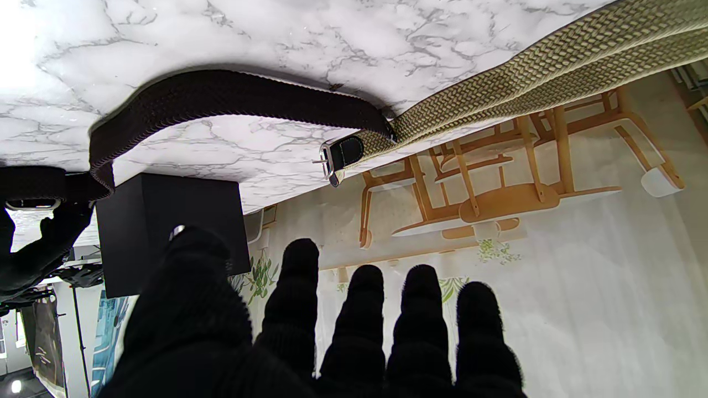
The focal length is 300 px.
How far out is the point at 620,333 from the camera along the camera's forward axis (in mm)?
494

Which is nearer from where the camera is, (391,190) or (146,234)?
(146,234)

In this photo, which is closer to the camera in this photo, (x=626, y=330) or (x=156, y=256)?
(x=156, y=256)

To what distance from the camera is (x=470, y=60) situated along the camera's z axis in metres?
0.25

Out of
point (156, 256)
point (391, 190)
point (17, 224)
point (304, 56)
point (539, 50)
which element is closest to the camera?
point (304, 56)

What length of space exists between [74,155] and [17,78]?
0.13 meters

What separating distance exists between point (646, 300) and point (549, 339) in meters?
0.16

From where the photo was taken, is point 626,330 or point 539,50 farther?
point 626,330

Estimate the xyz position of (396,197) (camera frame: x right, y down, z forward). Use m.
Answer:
(0.117, -0.034, 0.717)

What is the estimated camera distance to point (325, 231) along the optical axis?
0.81m

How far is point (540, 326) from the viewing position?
546 millimetres

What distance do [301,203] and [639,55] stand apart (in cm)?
74.1

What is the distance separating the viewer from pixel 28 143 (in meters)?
0.25

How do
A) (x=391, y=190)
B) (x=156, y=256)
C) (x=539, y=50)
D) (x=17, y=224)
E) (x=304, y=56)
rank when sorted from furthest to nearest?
(x=391, y=190) > (x=17, y=224) > (x=156, y=256) > (x=539, y=50) > (x=304, y=56)

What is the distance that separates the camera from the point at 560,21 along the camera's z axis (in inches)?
8.51

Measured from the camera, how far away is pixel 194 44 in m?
0.18

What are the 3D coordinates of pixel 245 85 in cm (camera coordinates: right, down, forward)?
(-7.1, -8.8, 21.0)

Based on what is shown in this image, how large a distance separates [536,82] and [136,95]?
0.30m

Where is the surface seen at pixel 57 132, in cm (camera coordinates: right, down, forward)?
(-23.4, -6.4, 24.0)

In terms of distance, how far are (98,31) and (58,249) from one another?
0.921 ft

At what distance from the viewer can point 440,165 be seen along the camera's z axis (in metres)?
0.67

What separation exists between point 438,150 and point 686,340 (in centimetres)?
51.5

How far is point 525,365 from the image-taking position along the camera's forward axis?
552 millimetres
